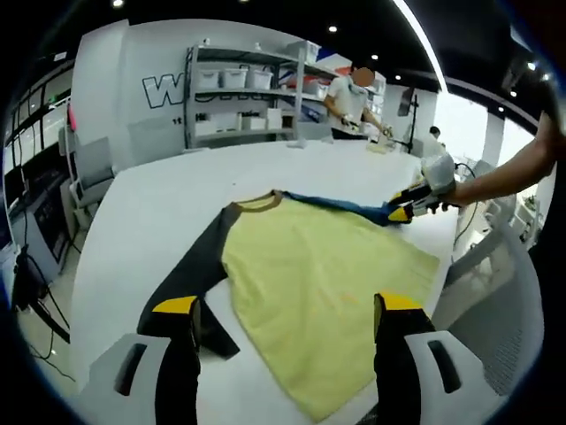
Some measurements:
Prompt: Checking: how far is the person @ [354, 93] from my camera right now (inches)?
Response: 59.5in

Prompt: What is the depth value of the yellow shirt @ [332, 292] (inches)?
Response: 9.8in

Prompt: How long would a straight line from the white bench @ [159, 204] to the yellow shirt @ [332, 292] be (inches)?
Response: 18.8in

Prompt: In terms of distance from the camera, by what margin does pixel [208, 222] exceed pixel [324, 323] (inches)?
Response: 7.0in

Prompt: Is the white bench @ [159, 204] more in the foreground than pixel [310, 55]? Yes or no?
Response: yes

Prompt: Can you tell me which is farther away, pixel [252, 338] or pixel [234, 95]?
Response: pixel [234, 95]

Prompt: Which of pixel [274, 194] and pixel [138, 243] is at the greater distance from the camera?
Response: pixel [274, 194]

